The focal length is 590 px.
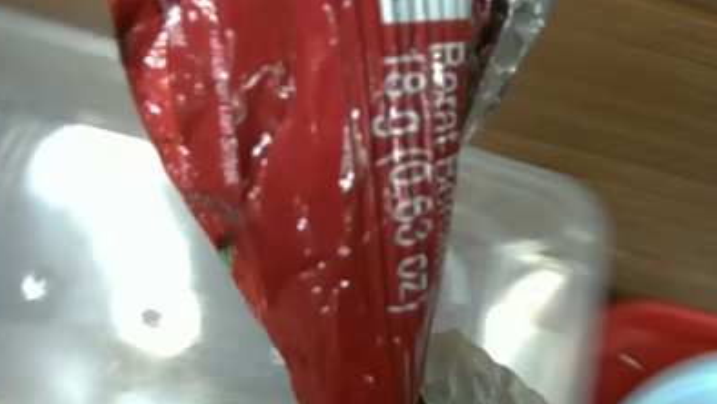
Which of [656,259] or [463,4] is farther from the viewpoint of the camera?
[656,259]

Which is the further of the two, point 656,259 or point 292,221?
point 656,259

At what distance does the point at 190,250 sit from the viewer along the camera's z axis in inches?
11.42

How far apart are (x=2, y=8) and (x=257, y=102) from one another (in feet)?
1.019

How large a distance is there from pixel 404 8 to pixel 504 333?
0.248 meters

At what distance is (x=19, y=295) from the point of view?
28.4 centimetres

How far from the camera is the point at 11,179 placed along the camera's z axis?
0.293 meters

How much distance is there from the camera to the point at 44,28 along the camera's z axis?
30.8cm

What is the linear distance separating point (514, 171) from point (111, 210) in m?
0.202

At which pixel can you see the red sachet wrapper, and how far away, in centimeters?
(330, 155), 6.5 centimeters

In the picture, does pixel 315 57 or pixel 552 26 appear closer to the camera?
pixel 315 57

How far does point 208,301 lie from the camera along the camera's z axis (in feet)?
0.937

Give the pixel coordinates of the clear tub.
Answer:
[2,301]

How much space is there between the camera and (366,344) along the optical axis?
0.219ft

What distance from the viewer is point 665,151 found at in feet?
1.015

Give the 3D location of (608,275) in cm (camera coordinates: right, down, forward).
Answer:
(12.8, 3.8, 29.6)

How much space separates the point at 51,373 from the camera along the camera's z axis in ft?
0.914

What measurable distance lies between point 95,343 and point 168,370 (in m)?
0.037

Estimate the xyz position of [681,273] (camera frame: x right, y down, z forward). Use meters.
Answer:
(0.168, 0.037, 0.299)
